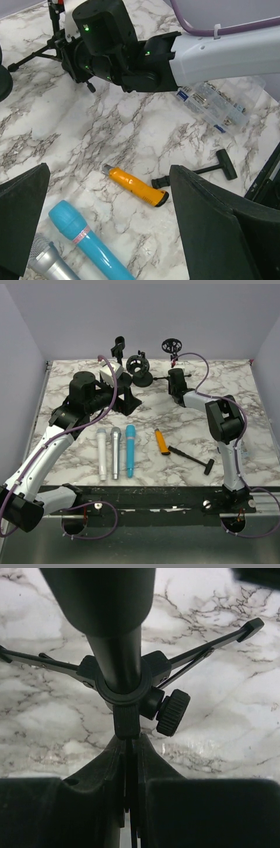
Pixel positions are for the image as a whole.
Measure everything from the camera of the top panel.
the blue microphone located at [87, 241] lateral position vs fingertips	Left: 0.05 m
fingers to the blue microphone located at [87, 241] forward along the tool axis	0.03 m
